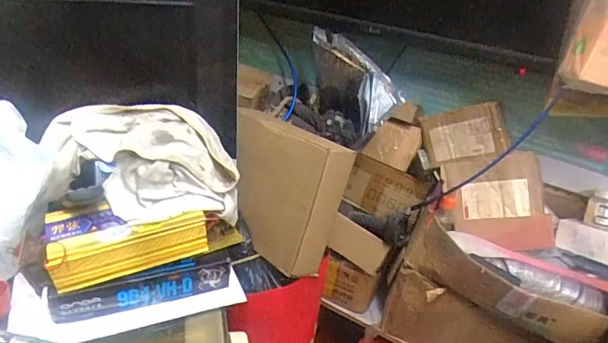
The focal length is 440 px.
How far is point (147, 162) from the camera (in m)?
0.64
